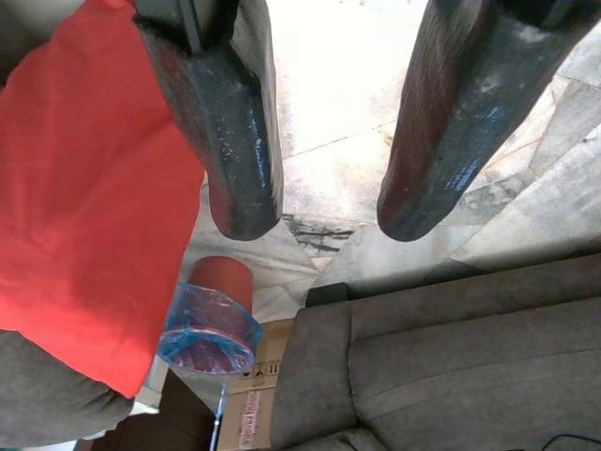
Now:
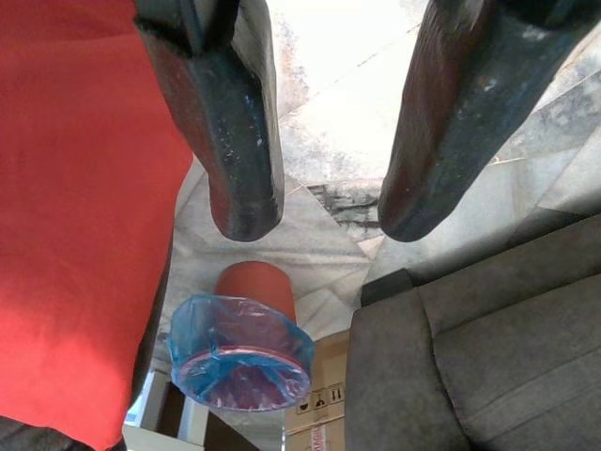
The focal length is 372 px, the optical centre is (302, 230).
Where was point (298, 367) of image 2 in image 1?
[247, 348]
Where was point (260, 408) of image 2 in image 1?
[212, 372]
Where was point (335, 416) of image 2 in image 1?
[269, 385]
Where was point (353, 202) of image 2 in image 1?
[312, 230]
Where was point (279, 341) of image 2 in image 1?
[236, 328]
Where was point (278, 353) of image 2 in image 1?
[234, 337]
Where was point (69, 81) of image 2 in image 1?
[137, 172]
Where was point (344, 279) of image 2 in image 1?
[296, 282]
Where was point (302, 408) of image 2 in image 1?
[245, 375]
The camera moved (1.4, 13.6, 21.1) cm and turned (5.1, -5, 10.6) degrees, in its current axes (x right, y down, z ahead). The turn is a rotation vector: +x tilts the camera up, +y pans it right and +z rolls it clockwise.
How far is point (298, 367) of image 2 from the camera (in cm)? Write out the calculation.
In image 1: (247, 348)
Lens distortion: small
Corrected for the turn = (247, 348) rotated by (-5.1, 5, -10.6) degrees = (305, 390)
Shift in y = 390 - 367 = 23 px
Pixels from centre = 390 - 230 = 160 px
Depth = (focal length * move down - pixels from centre * move ahead) / shift = (372 * 13.6 - 160 * 21.1) / 23 = (5059.2 - 3376) / 23 = 1683.2 / 23 = 73.2 cm
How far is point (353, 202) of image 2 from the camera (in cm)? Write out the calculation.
In image 1: (312, 230)
Lens distortion: small
Corrected for the turn = (312, 230) rotated by (-5.1, 5, -10.6) degrees = (347, 258)
Shift in y = 258 - 202 = 56 px
Pixels from centre = 258 - 230 = 28 px
Depth = (focal length * move down - pixels from centre * move ahead) / shift = (372 * 13.6 - 28 * 21.1) / 56 = (5059.2 - 590.8) / 56 = 4468.4 / 56 = 79.8 cm
